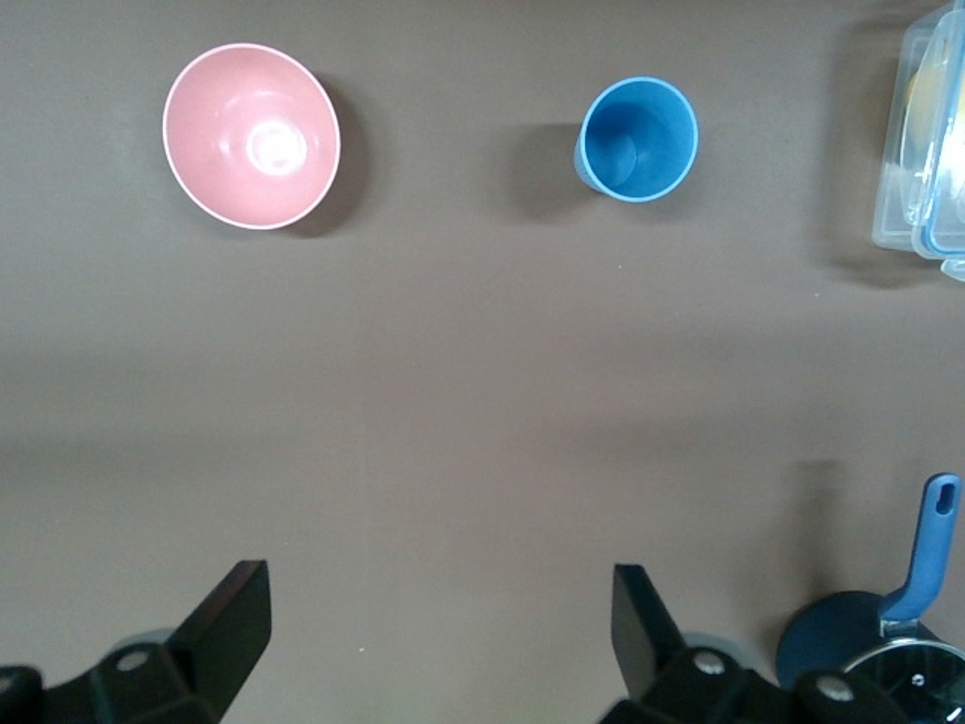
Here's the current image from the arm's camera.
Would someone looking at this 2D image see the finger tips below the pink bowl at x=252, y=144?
Yes.
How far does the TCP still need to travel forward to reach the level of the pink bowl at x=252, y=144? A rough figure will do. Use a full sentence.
The forward distance from the fingertips along the gripper's axis to the pink bowl at x=252, y=144 is 35cm.
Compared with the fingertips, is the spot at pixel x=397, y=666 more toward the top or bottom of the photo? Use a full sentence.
The spot at pixel x=397, y=666 is nearer the bottom of the photo than the fingertips.
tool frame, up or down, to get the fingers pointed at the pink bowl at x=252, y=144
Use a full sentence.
For pointing at the pink bowl at x=252, y=144, the required vertical shift in the tool frame is up.
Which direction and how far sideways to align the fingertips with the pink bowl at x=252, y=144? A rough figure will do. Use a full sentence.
To be in line with the pink bowl at x=252, y=144, the fingertips should slide 18cm to the left.
